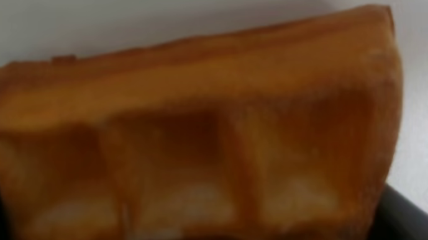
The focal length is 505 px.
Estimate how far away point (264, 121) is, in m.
0.085
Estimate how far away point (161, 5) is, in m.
0.109
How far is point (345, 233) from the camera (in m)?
0.089
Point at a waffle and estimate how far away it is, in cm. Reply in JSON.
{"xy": [195, 139], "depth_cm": 8.8}
